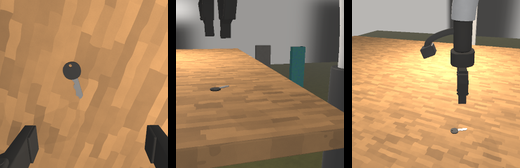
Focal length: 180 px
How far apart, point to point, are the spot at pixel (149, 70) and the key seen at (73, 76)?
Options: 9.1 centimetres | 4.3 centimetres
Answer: 9.1 centimetres
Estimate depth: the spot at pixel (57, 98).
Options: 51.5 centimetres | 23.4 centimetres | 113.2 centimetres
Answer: 23.4 centimetres
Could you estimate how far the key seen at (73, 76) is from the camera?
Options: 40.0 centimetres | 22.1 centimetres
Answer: 22.1 centimetres
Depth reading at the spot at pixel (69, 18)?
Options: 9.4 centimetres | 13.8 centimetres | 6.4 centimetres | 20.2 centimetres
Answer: 20.2 centimetres
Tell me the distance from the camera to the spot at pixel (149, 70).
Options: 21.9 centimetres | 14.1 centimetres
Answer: 21.9 centimetres
